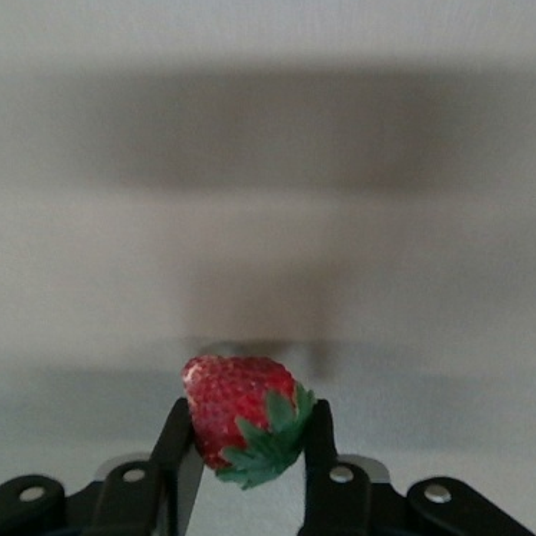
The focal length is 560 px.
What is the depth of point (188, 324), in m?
0.150
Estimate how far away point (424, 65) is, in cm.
12.1
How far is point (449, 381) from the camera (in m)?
0.154
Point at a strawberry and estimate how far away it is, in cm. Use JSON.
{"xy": [250, 410], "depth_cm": 13.7}
